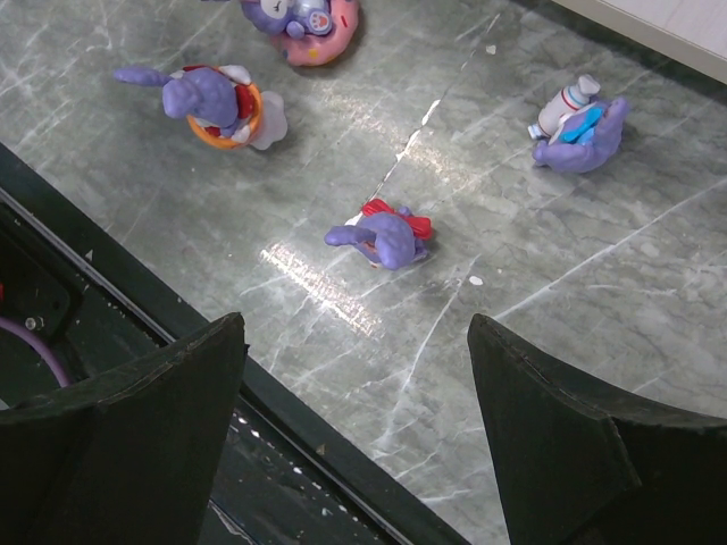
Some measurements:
Q: Which has the larger depth value, the spot at column 124, row 430 or the spot at column 610, row 19?
A: Between the spot at column 610, row 19 and the spot at column 124, row 430, the one that lies farther from the camera is the spot at column 610, row 19.
Q: I want to know how far the spot at column 316, row 340 is from the camera. (in millimetres)
A: The depth of the spot at column 316, row 340 is 300 mm.
Q: Next: depth of the spot at column 180, row 63 minus depth of the spot at column 528, row 283. (in millimetres)
A: The range offset of the spot at column 180, row 63 beyond the spot at column 528, row 283 is 60 mm.
Q: I need to know: is the spot at column 588, row 454 over 100 mm from the camera?
A: No
Q: please estimate depth for the spot at column 671, row 420
(in millimetres)
A: The spot at column 671, row 420 appears at a camera distance of 60 mm.
